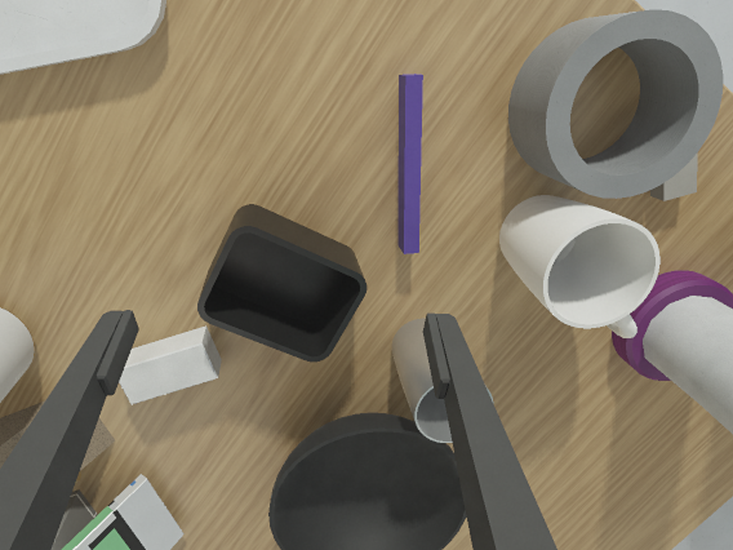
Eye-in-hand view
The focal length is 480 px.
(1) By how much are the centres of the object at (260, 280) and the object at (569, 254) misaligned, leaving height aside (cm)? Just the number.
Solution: 18.8
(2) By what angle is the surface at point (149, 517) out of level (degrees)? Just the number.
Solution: 45
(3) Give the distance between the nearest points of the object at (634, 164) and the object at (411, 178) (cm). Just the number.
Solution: 6.3
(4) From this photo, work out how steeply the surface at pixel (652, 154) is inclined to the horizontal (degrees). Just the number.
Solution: 90
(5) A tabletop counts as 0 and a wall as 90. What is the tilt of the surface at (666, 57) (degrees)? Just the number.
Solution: 90
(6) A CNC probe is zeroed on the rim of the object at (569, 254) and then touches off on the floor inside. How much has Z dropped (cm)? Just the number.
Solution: 6.8
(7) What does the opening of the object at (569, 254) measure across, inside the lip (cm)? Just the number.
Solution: 6.5
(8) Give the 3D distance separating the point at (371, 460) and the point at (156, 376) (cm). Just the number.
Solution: 19.5
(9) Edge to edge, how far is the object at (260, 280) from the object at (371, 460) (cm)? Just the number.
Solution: 5.9
